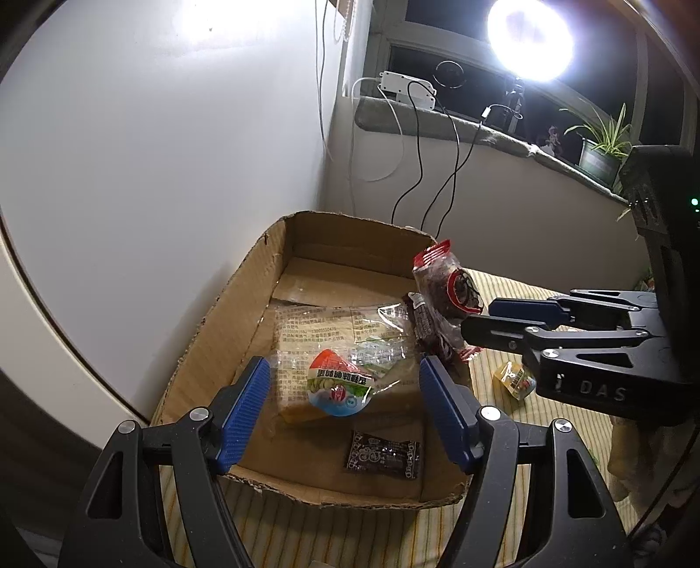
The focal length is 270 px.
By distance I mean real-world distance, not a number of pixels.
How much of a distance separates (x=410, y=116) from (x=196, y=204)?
1.638ft

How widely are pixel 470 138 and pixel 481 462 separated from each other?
2.030 feet

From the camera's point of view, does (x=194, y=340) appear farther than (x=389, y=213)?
No

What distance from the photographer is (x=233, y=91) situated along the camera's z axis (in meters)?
0.175

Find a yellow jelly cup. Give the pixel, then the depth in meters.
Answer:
(516, 380), 0.199 meters

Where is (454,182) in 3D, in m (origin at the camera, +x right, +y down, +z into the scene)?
(0.254, -0.247, 0.553)

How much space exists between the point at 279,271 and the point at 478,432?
24.6cm

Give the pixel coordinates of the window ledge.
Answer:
(485, 132)

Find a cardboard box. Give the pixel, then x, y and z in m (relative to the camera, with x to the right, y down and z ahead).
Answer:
(228, 306), at (-0.085, 0.013, 0.183)

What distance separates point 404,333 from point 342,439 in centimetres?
9.1

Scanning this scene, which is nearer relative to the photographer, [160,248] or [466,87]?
[160,248]

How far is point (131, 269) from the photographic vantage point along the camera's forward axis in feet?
0.430

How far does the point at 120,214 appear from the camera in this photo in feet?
0.365

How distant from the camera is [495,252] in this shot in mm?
633

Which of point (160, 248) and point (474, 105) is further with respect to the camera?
point (474, 105)

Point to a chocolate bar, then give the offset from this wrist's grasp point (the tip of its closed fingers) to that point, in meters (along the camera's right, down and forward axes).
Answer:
(420, 315), offset (0.055, -0.015, 0.057)

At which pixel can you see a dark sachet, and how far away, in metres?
[383,455], 0.149 metres

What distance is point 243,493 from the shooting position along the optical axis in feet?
0.413

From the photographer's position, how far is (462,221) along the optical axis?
60.6cm

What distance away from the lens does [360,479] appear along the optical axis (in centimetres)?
14.2

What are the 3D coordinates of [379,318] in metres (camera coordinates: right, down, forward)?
(0.026, 0.023, 0.201)

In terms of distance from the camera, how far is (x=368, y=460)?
14.7cm
